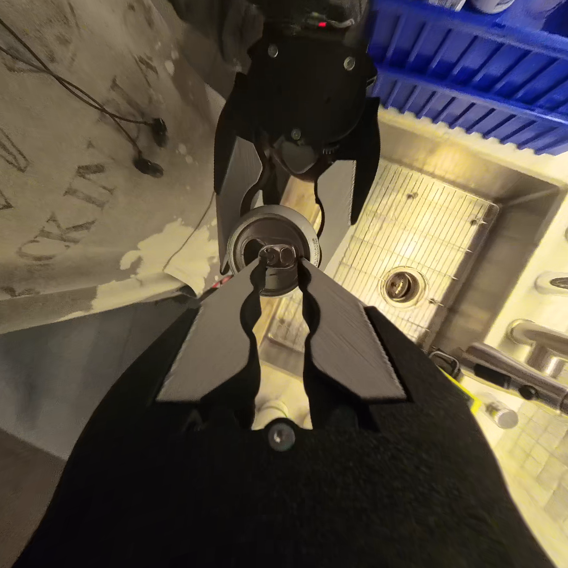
What's the extra depth of the point at x=89, y=47 beyond the point at x=318, y=384, in cm?
roughly 8.8cm
please estimate depth for the point at x=504, y=315
Measure in cm.
roughly 47.2cm
What depth would a depth sensor at the camera report for the point at x=325, y=322, in cm?
roughly 8.9cm
How far back from the lens is the point at x=58, y=417, in cm?
roughly 165.8cm
